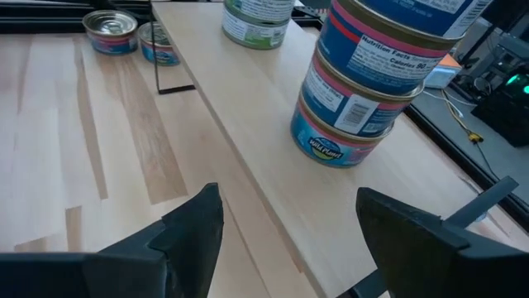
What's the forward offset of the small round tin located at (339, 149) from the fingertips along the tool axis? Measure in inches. about 4.2 in
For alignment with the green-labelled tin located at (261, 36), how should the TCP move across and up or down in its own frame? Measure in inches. 0.8 in left and 2.8 in up
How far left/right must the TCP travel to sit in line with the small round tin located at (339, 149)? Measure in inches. 1.8 in right
